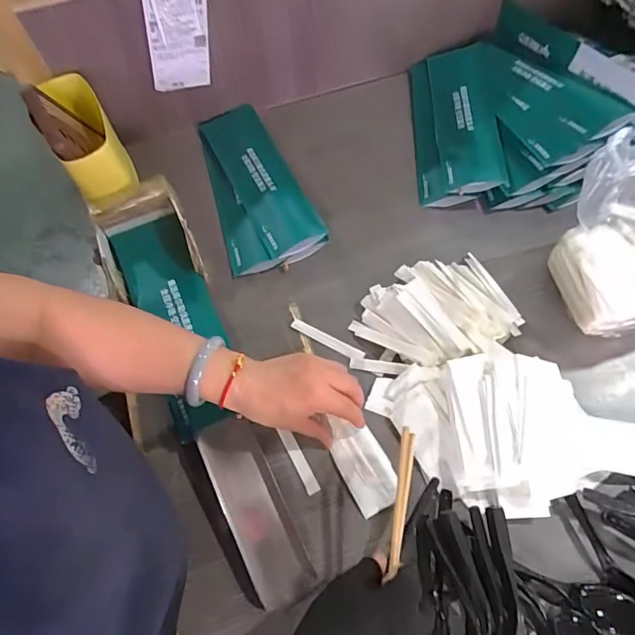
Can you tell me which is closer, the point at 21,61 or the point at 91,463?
the point at 91,463

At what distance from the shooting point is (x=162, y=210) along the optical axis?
0.571 metres

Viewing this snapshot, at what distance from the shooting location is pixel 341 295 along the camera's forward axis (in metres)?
0.553

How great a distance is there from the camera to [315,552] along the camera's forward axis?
42.5 centimetres

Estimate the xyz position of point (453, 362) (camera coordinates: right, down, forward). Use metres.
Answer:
(0.135, 0.045, 0.450)

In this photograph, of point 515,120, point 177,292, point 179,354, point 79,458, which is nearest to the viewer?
point 79,458

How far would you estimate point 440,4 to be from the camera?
79.7 cm

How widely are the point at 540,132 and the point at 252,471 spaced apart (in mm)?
545

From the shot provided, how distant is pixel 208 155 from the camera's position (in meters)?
0.672

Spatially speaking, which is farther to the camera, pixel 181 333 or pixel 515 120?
pixel 515 120

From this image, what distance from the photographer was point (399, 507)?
1.265 feet

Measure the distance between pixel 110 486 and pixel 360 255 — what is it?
1.255ft

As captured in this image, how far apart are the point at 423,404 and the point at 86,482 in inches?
12.07

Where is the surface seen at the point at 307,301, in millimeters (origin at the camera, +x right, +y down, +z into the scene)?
(-12, -20, 548)

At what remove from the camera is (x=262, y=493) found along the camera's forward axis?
0.448 metres

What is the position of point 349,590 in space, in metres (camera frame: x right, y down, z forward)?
(0.025, 0.207, 0.345)

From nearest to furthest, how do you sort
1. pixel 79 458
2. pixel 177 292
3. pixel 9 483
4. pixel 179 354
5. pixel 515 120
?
1. pixel 9 483
2. pixel 79 458
3. pixel 179 354
4. pixel 177 292
5. pixel 515 120

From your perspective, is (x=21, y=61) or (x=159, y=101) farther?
(x=159, y=101)

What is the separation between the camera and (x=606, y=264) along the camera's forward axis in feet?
1.470

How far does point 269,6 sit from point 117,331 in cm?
51.2

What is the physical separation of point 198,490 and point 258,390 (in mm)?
128

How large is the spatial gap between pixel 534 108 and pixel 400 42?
417 millimetres

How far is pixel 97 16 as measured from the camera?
0.550 metres
